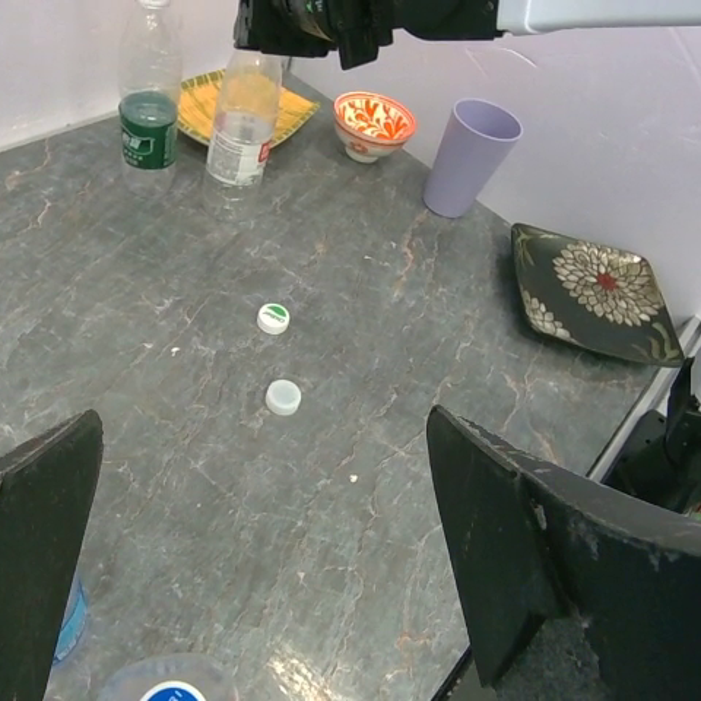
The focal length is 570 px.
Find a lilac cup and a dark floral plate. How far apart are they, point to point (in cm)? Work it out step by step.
Lilac cup: pixel (468, 135), depth ≈ 66.0 cm
Dark floral plate: pixel (599, 292), depth ≈ 70.6 cm
Difference across the image ≈ 25.3 cm
Depth difference = 70.6 - 66.0 = 4.6 cm
Distance = sqrt(difference across the image^2 + depth difference^2) = sqrt(25.3^2 + 4.6^2) = 25.7 cm
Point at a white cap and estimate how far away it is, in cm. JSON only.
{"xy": [285, 396], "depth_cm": 52.8}
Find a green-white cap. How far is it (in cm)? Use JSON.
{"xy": [273, 316], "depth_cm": 58.2}
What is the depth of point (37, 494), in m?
0.108
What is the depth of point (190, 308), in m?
0.580
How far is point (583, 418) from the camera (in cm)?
59.2
